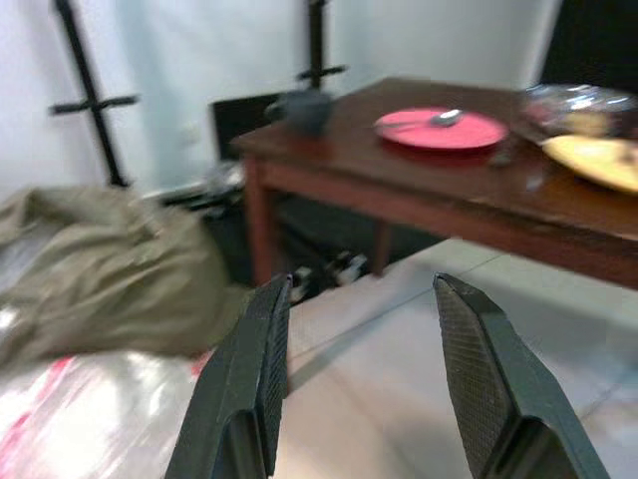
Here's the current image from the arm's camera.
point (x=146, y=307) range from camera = 88.5cm
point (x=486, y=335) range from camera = 8.1cm
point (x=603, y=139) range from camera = 66.9cm
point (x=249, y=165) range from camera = 73.7cm
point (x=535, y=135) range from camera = 71.1cm
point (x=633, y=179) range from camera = 54.1cm
